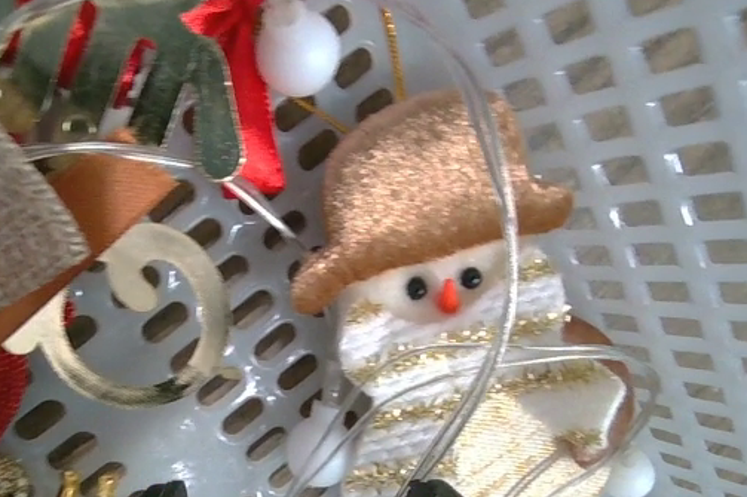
With y measured downward from the top of the image, whose center has the lower y number, the snowman ornament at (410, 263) or the small white bead at (297, 42)?
Answer: The small white bead.
If the robot must leave behind whichever item appears nearer the top of the photo, which of the small white bead at (297, 42) or the snowman ornament does it take?
Answer: The snowman ornament.
In this photo, which way should my eyes move to go from the small white bead at (297, 42) to the snowman ornament, right or left?
Answer: Right.
To swap the places of the small white bead at (297, 42) and the snowman ornament, which way in the image must the snowman ornament move, left or right?
Answer: Left.
Which side border of the image, right or left, has less space between it and the white basket at (627, 63)?
Answer: Right.
If the robot turns its camera a little to the right, does the white basket at (627, 63) move toward the middle of the view?
Answer: Yes.
